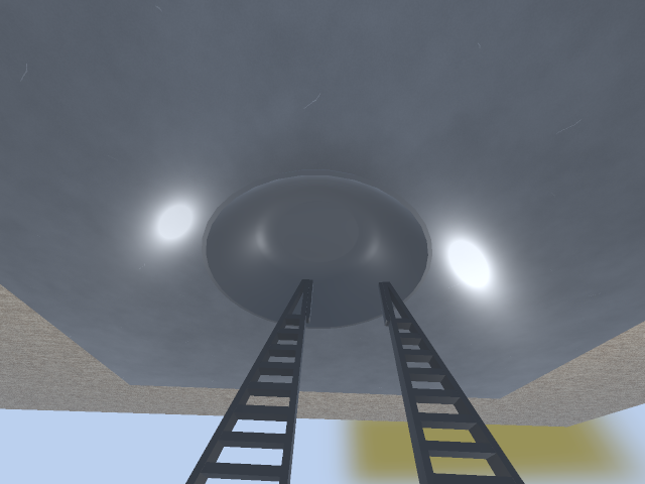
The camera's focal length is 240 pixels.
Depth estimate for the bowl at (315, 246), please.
0.24 m
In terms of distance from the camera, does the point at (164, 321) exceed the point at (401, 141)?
yes
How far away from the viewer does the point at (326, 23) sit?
0.13 m
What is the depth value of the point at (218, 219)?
0.16 m
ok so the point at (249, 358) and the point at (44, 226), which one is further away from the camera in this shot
the point at (249, 358)
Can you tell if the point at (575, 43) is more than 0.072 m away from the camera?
yes
